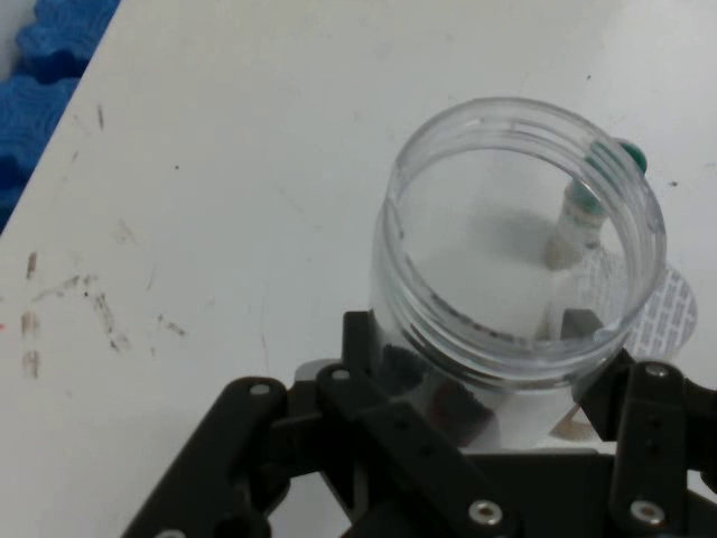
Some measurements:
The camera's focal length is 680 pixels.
1. Could you estimate how far the spot at column 234, row 405 is from the camera in millimetres? Digits only.
136
2. How far from the spot at column 508, row 30 is the spot at column 71, row 364 in millimetres? Digits only.
488
3. How far is the spot at column 234, row 405 away from the spot at column 258, row 94 in millimetres? Digits only.
508
4. What is the range offset of the spot at column 508, row 30 behind the spot at column 229, row 435 in millimetres? Digits only.
532
